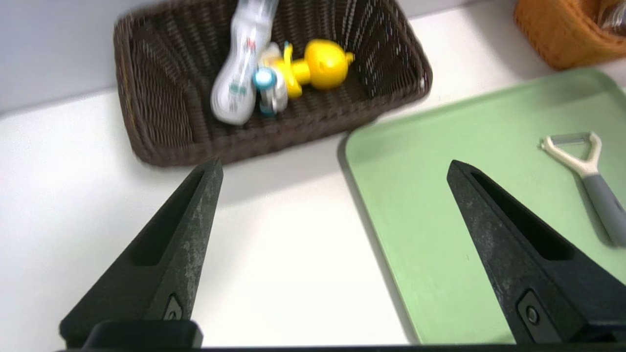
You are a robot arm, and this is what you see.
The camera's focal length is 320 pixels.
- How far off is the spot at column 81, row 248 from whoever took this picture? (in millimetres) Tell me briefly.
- It's roughly 347 mm from the lens.
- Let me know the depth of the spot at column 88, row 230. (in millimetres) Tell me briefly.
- The spot at column 88, row 230 sits about 355 mm away.
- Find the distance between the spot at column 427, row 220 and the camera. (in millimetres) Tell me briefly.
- It's roughly 356 mm from the lens.
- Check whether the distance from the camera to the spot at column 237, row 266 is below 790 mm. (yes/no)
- yes
